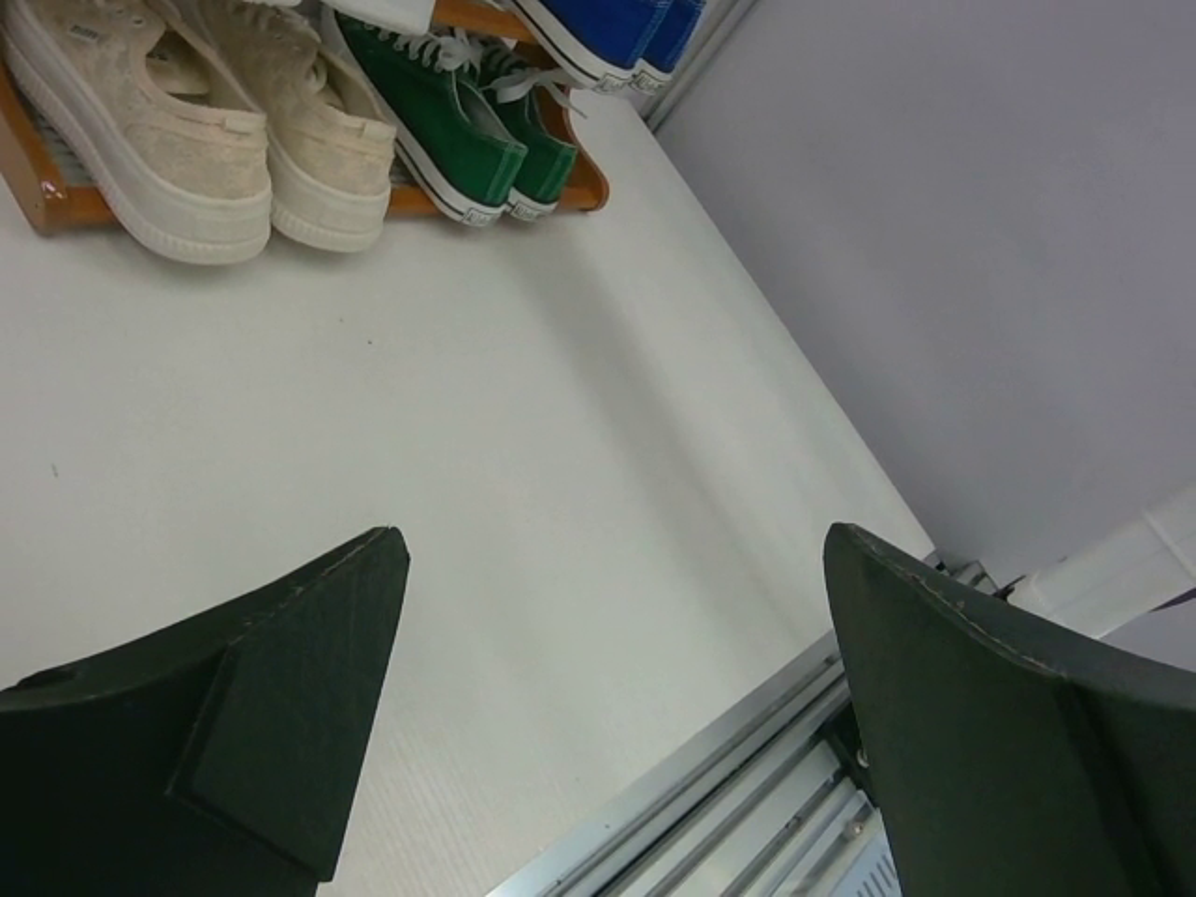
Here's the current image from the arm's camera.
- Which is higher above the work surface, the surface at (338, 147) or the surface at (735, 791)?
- the surface at (338, 147)
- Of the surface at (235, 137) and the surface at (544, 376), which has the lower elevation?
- the surface at (544, 376)
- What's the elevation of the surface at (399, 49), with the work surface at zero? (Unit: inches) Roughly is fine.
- 3 in
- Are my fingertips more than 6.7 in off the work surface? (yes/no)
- yes
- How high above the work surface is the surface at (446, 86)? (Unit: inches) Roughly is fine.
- 3 in
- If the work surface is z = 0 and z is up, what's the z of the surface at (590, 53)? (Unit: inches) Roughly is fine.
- 7 in
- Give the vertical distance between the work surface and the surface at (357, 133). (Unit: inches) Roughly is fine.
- 4 in
